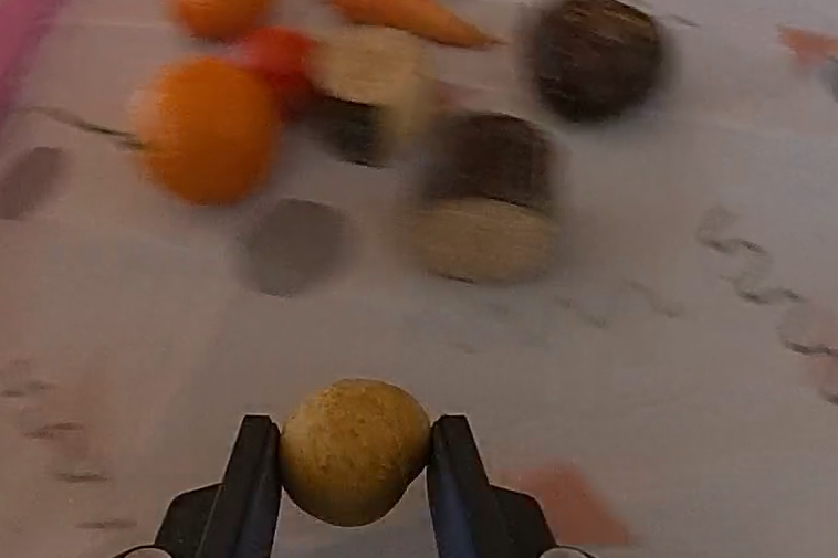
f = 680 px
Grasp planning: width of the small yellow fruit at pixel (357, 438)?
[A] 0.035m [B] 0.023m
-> B
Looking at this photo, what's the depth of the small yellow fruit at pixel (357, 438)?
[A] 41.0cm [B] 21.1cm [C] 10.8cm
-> C
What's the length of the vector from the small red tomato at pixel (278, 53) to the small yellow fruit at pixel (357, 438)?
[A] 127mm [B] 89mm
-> A
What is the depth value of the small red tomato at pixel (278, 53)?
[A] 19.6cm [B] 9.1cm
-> A
